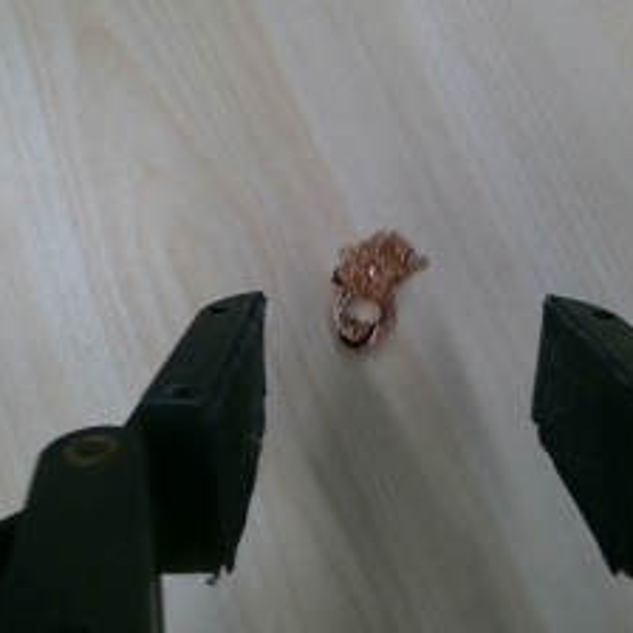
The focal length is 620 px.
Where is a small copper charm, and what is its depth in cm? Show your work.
Location: (380, 261)
Endpoints: (339, 335), (397, 235)
Size in pixels = sqrt((397 - 339)^2 + (335 - 235)^2) = 116 px
True size: about 2.5 cm
Depth = focal length * true size / size in pixels = 620 * 2.5 / 116 = 13.4 cm
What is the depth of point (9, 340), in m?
0.131
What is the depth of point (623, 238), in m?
0.136
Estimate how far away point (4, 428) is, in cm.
12.9
